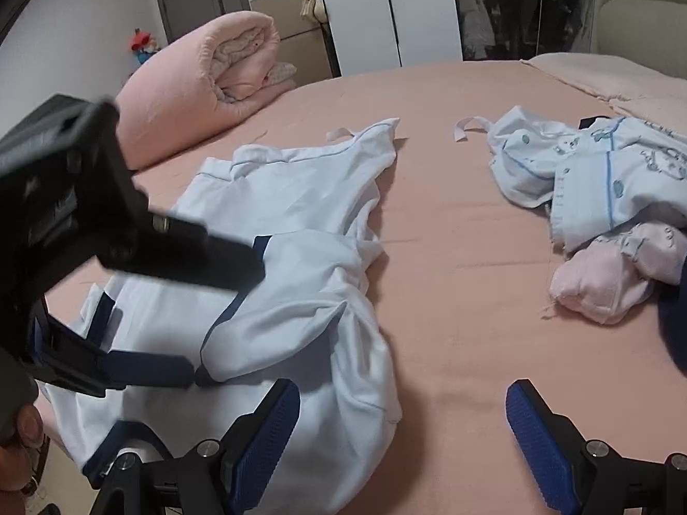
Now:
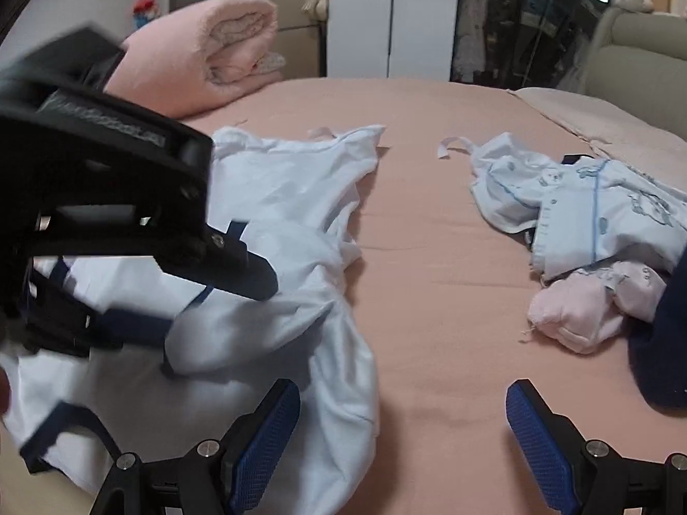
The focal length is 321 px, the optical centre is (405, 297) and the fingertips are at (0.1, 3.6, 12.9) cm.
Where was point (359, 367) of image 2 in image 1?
[373, 359]
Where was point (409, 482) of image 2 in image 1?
[435, 465]
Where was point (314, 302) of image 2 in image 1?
[330, 303]
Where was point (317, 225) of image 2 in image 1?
[337, 228]
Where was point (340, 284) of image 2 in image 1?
[361, 282]
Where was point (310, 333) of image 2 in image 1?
[329, 332]
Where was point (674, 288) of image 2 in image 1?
out of view
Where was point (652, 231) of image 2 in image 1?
[669, 188]
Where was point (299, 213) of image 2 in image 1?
[319, 219]
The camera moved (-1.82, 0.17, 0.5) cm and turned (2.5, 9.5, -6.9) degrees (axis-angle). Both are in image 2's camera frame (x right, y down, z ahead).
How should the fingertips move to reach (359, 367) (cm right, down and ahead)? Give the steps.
In image 1: (373, 359)
Lens distortion: small
Corrected for the turn = (373, 359) rotated by (-2.5, -9.5, 6.9) degrees = (309, 368)
Disparity in x = 309 - 359 = -50 px
Pixels from centre = 309 - 405 = -96 px
Depth = (focal length * move right - pixels from centre * move ahead) / disparity = (321 * (-1.82) - (-96) * 0.5) / (-50) = (-584.22 - (-48)) / (-50) = -536.22 / (-50) = 10.7 cm
Right of the camera = (x - centre x) * depth / focal length = (359 - 405) * 10.7 / 321 = -1.5 cm
Down from the camera = (y - centre y) * depth / focal length = (367 - 297) * 10.7 / 321 = 2.3 cm
Offset = (right, down, depth) - fingertips = (-1.5, 2.3, 10.7) - (0.1, 3.6, 12.9) = (-1.6, -1.3, -2.2) cm
Between the fingers? maybe
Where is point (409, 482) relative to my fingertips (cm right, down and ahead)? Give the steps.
In image 1: (435, 465)
Lens distortion: noticeable, but triangulation still works here
Corrected for the turn = (435, 465) rotated by (-2.5, -9.5, 6.9) degrees = (360, 483)
Disparity in x = 360 - 409 = -49 px
Pixels from centre = 360 - 405 = -45 px
Depth = (focal length * move right - pixels from centre * move ahead) / disparity = (321 * (-1.82) - (-45) * 0.5) / (-49) = (-584.22 - (-22.5)) / (-49) = -561.72 / (-49) = 11.5 cm
Right of the camera ≈ 0.2 cm
Down from the camera ≈ 7.5 cm
Offset = (right, down, depth) - fingertips = (0.2, 7.5, 11.5) - (0.1, 3.6, 12.9) = (0.1, 3.9, -1.4) cm
Between the fingers? no
